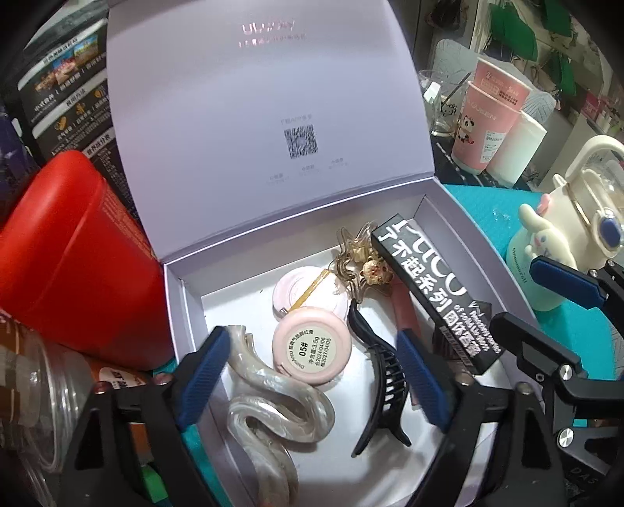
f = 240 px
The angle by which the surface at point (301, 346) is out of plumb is 68 degrees.
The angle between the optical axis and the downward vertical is 31 degrees.
